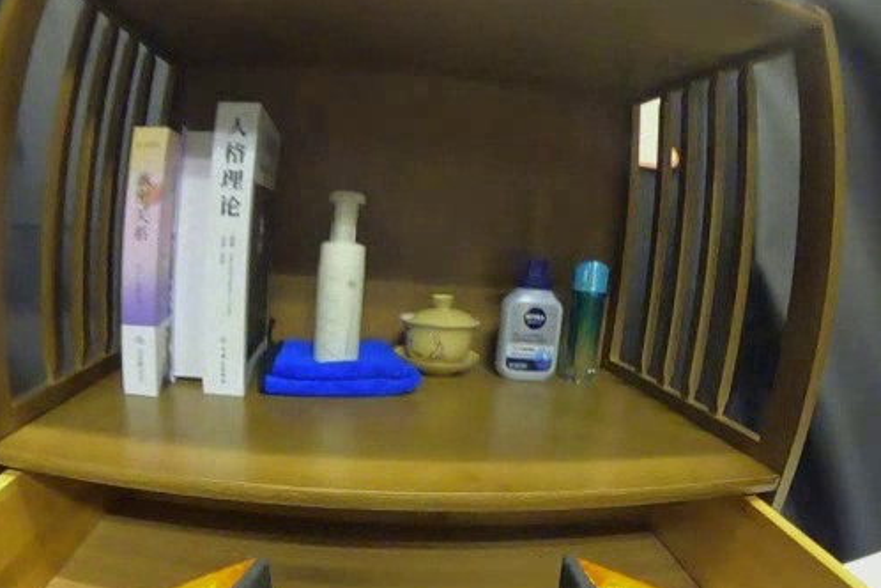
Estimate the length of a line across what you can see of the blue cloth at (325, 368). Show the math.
Real span: about 12.5 cm
Opposite edges: (269, 368), (414, 368)
Span in pixels = 414 - 269 = 145 px
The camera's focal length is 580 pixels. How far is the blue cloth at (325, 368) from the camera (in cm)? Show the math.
Depth = focal length * real span / span in pixels = 580 * 12.5 / 145 = 50.0 cm
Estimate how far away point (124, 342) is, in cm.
41.9
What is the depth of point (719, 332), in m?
0.46
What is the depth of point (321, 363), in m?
0.49
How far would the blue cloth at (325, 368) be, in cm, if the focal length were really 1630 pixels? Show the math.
Depth = focal length * real span / span in pixels = 1630 * 12.5 / 145 = 140.5 cm
